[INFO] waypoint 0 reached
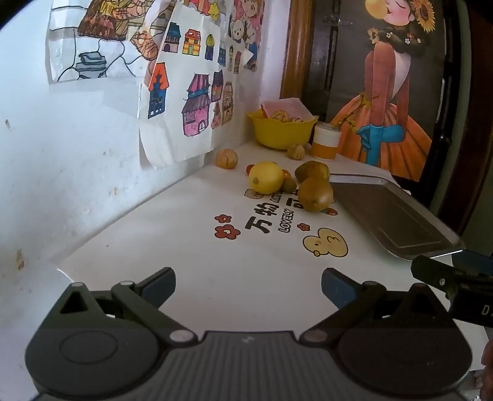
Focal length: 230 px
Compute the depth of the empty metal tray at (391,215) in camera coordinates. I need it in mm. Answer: 361 mm
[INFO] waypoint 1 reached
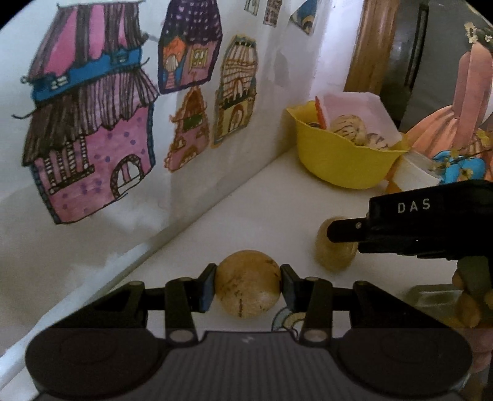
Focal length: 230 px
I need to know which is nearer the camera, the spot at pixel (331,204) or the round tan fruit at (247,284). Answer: The round tan fruit at (247,284)
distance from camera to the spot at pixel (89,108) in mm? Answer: 78 mm
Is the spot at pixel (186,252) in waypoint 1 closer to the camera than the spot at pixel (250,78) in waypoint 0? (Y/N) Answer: Y
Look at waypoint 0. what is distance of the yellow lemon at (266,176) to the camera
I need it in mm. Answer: 351 mm
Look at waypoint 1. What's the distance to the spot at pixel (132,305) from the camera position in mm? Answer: 73 mm
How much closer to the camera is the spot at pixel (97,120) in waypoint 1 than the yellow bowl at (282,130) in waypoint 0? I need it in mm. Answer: 501 mm
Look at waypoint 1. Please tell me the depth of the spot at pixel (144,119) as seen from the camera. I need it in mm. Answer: 110 mm
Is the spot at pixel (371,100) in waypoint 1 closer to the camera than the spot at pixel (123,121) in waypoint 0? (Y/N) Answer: N
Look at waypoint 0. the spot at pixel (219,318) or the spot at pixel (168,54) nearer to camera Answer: The spot at pixel (219,318)
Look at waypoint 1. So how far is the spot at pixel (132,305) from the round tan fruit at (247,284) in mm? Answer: 65 mm
